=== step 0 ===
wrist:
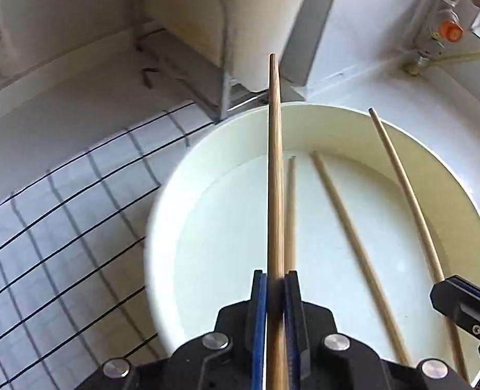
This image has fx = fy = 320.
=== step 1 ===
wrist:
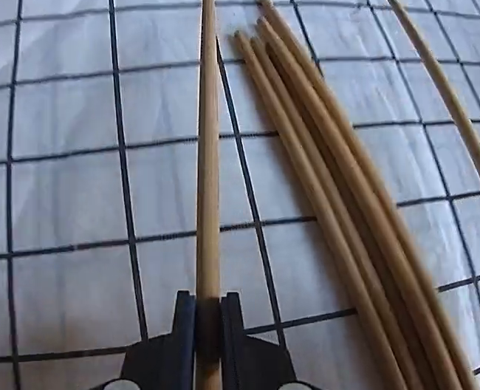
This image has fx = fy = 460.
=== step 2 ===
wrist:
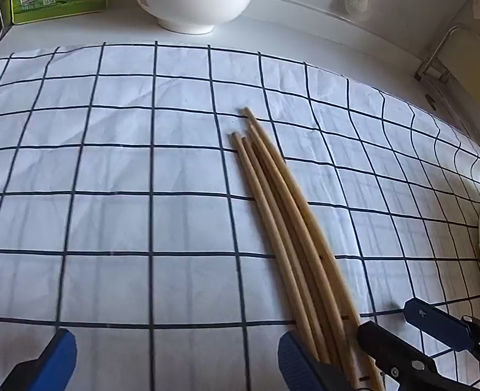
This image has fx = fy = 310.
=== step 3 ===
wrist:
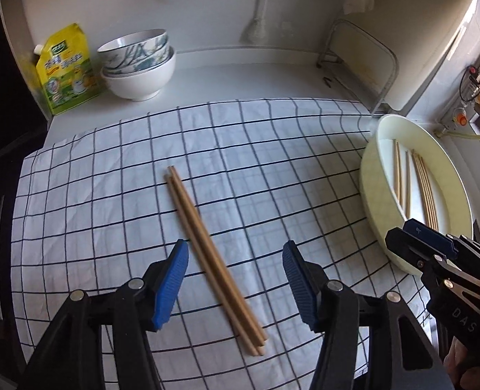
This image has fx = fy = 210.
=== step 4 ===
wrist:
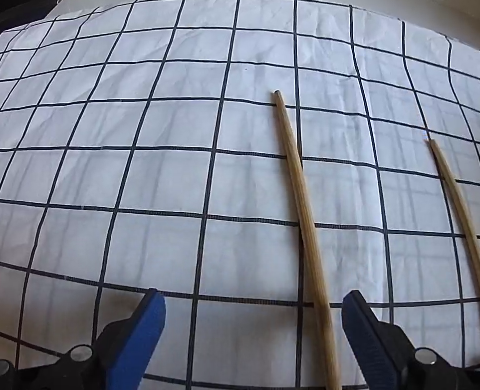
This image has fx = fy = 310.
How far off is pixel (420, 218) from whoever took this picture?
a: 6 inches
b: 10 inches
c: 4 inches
a
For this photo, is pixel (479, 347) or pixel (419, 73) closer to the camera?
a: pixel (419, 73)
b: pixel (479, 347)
b
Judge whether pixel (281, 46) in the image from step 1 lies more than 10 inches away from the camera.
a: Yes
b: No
b
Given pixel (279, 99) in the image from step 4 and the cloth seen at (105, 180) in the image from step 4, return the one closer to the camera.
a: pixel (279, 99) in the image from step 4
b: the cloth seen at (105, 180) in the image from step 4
b
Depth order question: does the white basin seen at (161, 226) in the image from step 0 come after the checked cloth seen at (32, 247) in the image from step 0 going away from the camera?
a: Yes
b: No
b
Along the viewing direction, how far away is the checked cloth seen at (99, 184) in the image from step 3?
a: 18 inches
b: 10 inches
b
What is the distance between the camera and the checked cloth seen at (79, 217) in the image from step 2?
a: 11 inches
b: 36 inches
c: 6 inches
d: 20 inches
c
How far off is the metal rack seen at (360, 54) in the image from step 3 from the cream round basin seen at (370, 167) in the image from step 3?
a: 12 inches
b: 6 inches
a
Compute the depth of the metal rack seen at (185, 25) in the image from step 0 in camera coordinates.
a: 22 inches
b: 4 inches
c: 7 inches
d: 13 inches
d
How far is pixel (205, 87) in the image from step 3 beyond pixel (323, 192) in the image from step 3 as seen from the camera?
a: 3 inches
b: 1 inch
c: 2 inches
a
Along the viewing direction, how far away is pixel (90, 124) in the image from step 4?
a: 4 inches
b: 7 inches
b
